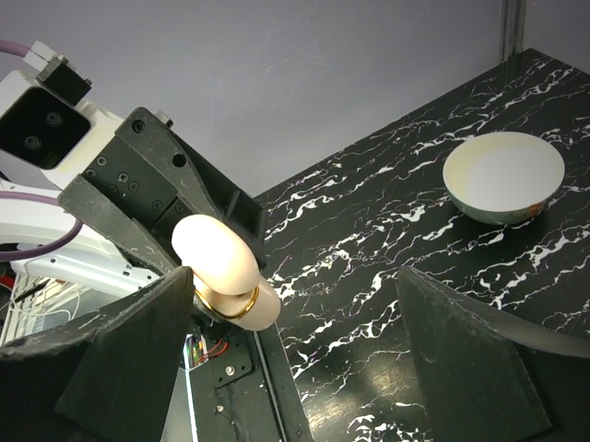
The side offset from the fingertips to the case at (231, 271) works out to 24 mm left.
